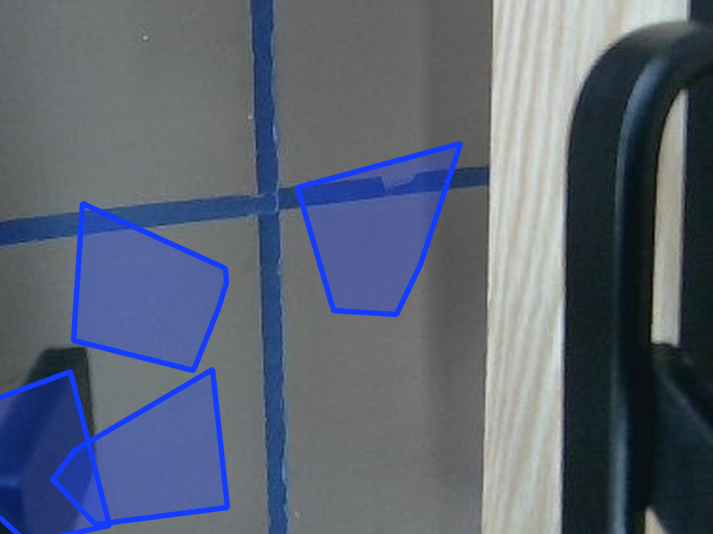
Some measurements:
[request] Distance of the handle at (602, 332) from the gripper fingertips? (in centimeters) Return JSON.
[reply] {"value_cm": 4.7}
